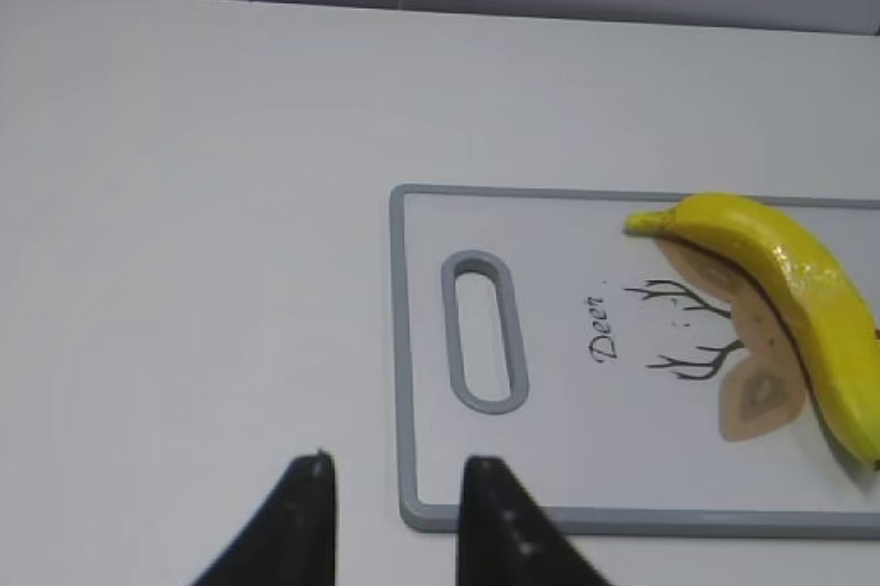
- the banana lateral side: right
- tool tip to the banana along axis: 298 mm
